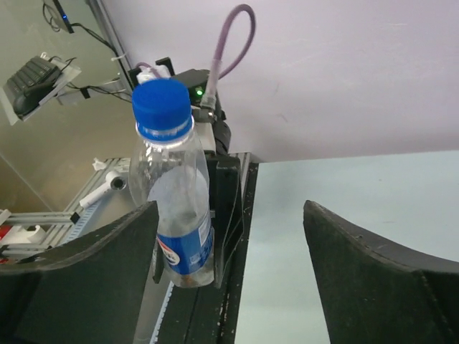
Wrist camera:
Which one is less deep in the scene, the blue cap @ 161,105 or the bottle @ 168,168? blue cap
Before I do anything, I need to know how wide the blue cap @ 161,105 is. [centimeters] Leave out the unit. 2.9
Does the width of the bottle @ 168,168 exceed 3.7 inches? No.
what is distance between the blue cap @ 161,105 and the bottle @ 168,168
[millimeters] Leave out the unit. 41
